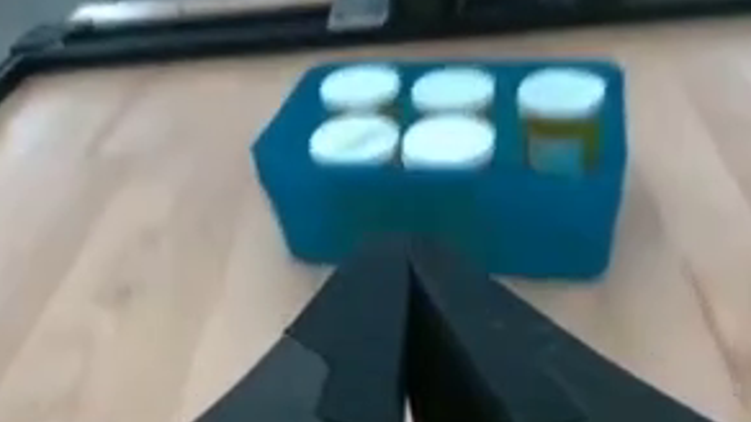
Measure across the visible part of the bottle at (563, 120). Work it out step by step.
Actual span ~ 3.8 cm
Edge pixels: (520, 120), (597, 120)
Span in the image = 597 - 520 = 77 px
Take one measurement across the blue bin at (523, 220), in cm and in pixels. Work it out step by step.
Actual span ~ 17.2 cm
Edge pixels: (258, 169), (623, 169)
Span in the image = 623 - 258 = 365 px
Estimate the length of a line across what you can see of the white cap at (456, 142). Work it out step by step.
Actual span ~ 4.5 cm
Edge pixels: (402, 142), (495, 142)
Span in the image = 495 - 402 = 93 px
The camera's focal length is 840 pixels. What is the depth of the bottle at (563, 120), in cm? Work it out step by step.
Depth = focal length * actual span / span in the image = 840 * 3.8 / 77 = 41.5 cm
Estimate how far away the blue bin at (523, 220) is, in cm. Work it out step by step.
Depth = focal length * actual span / span in the image = 840 * 17.2 / 365 = 39.6 cm
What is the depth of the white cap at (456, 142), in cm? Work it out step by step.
Depth = focal length * actual span / span in the image = 840 * 4.5 / 93 = 40.6 cm
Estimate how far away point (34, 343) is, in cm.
41.7
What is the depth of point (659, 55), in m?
0.615
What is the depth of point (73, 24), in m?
0.794
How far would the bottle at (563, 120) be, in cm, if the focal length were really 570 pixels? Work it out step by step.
Depth = focal length * actual span / span in the image = 570 * 3.8 / 77 = 28.1 cm
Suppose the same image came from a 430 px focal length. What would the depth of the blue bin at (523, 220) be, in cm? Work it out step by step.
Depth = focal length * actual span / span in the image = 430 * 17.2 / 365 = 20.3 cm
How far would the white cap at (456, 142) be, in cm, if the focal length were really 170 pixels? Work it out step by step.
Depth = focal length * actual span / span in the image = 170 * 4.5 / 93 = 8.2 cm
